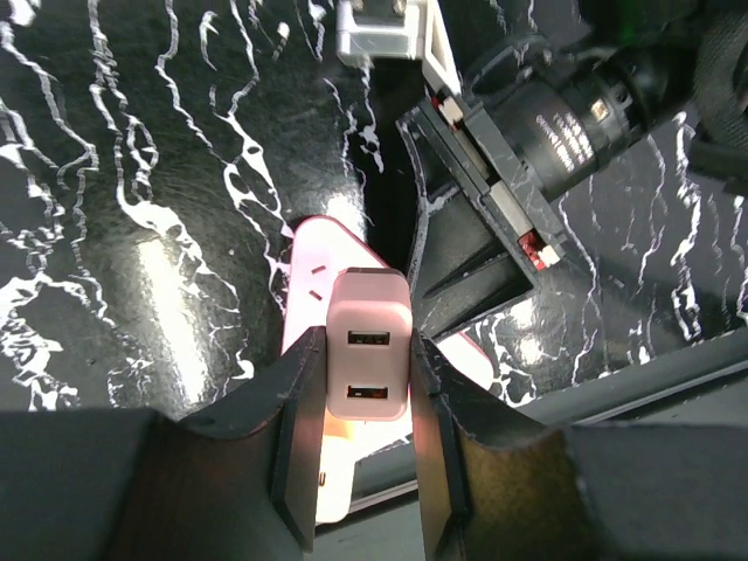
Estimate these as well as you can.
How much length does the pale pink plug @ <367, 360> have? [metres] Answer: 0.051
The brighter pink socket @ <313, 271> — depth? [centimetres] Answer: 23.6
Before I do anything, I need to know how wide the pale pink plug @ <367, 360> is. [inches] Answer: 1.0
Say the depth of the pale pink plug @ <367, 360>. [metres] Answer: 0.138
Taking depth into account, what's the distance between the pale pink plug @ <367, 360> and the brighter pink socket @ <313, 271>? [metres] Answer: 0.106
